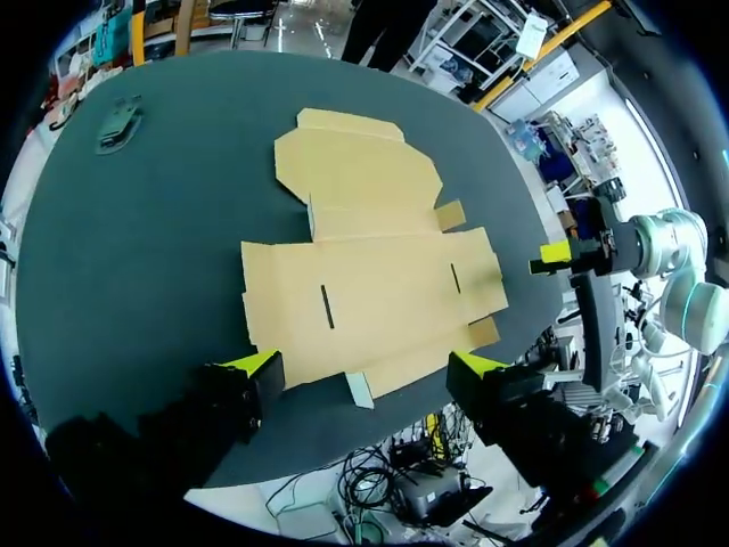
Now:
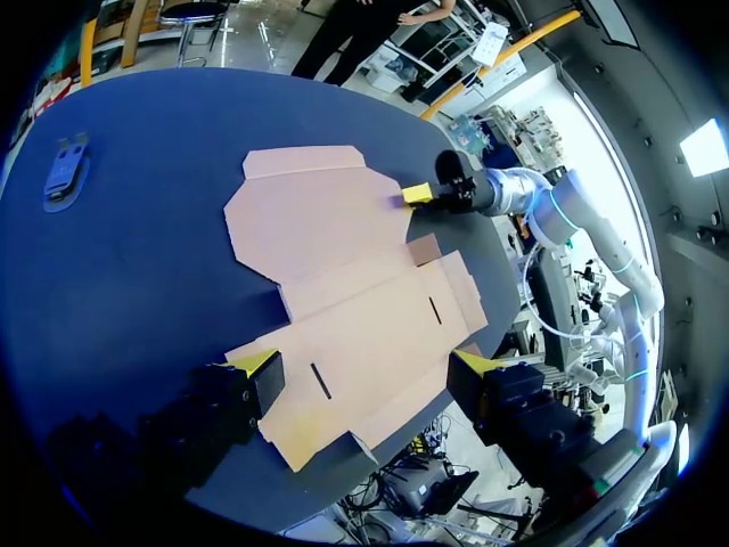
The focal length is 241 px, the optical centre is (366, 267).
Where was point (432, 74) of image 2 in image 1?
[487, 76]
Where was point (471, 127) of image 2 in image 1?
[527, 132]
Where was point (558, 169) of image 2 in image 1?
[613, 180]
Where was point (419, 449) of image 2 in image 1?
[440, 455]
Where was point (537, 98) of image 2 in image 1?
[591, 105]
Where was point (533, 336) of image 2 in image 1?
[575, 353]
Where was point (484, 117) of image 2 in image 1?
[541, 123]
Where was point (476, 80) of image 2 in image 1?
[522, 73]
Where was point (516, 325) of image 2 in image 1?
[560, 340]
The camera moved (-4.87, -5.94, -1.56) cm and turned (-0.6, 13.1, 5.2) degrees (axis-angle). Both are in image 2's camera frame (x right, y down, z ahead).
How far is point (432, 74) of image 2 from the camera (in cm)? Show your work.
In image 1: (487, 76)
Lens distortion: too large to triangulate
Estimated depth ≈ 251.1 cm
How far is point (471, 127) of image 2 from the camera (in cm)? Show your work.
In image 1: (527, 132)
Lens distortion: too large to triangulate
Estimated depth ≈ 292.8 cm
